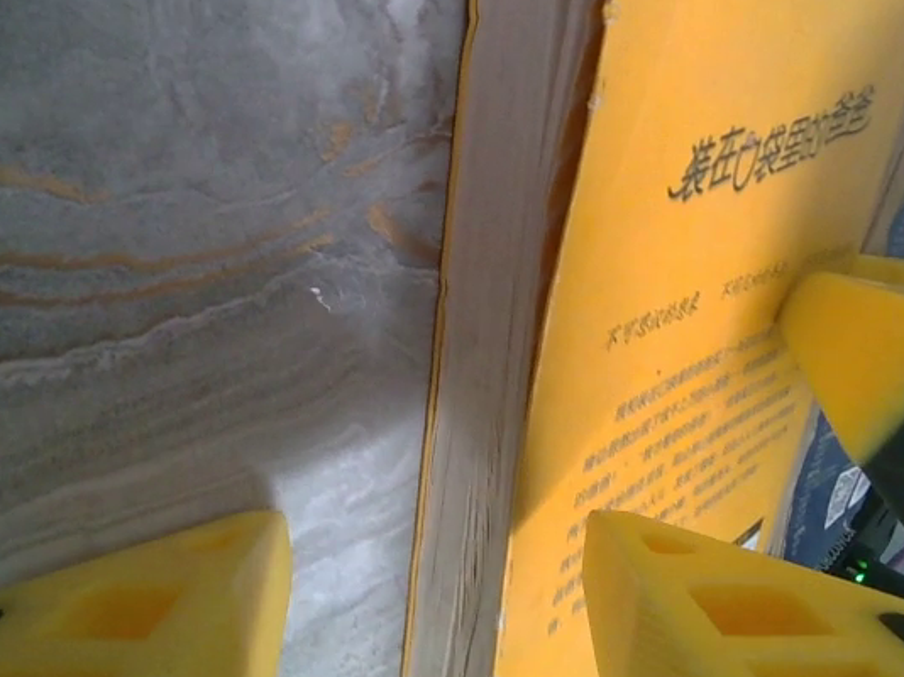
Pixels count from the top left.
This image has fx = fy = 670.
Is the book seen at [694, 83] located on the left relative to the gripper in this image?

no

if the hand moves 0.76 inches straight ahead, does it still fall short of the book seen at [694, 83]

yes

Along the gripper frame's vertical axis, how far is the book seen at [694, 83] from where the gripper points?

up: 2.3 inches

